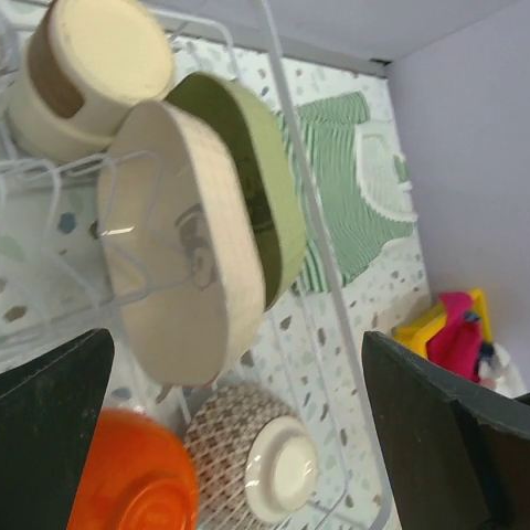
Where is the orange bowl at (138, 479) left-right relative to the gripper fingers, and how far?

About 57 mm to the left.

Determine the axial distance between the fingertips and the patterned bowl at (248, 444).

Looks like 27 mm.

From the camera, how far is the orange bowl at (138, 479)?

Estimated at 230 mm.

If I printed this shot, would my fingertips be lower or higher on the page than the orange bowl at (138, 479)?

The fingertips are higher in the shot.

